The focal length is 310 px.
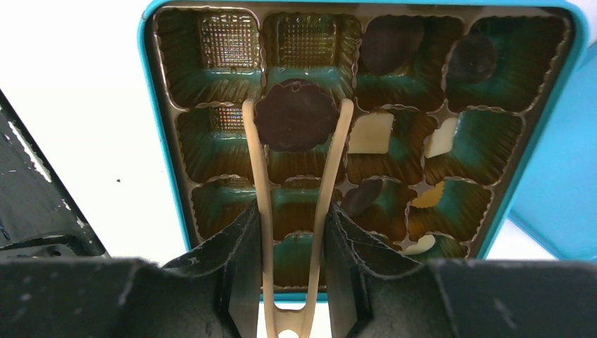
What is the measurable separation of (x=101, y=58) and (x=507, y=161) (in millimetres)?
234

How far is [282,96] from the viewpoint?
0.328 feet

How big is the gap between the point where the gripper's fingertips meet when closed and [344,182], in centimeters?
3.3

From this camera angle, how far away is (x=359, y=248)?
0.084m

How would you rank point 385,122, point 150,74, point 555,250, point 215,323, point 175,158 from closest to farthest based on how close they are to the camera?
point 215,323 < point 150,74 < point 175,158 < point 385,122 < point 555,250

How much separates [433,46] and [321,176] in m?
0.087

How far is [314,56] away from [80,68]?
13.9cm

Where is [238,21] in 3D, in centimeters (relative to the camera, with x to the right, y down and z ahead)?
(-3.2, -8.0, 16.4)

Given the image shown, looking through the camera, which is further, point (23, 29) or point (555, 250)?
point (555, 250)

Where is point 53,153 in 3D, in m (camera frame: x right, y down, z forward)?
(-0.168, -0.011, 0.209)

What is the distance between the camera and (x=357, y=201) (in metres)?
0.183

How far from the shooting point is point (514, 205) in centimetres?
23.5

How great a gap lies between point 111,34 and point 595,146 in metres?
0.318

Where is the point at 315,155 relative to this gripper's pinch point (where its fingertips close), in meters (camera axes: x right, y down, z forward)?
(0.012, -0.025, 0.027)

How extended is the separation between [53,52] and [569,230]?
39.1cm

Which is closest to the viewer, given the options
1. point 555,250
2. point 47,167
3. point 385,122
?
point 385,122

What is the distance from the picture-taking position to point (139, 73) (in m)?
0.181

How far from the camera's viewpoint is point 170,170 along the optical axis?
0.151 metres

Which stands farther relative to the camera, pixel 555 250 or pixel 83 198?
pixel 555 250

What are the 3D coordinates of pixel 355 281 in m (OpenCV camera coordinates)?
(0.010, 0.019, 0.051)

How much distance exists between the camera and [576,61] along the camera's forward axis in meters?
0.125

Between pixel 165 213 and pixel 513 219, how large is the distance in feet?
0.901

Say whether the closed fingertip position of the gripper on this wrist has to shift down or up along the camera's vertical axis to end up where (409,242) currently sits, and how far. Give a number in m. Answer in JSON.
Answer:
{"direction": "down", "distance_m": 0.028}

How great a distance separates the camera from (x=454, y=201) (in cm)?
19.6

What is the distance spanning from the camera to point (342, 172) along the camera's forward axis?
16.8 centimetres

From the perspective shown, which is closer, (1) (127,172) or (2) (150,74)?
(2) (150,74)

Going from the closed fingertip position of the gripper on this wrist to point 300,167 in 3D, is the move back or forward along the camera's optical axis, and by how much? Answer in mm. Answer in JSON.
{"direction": "forward", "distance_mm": 24}
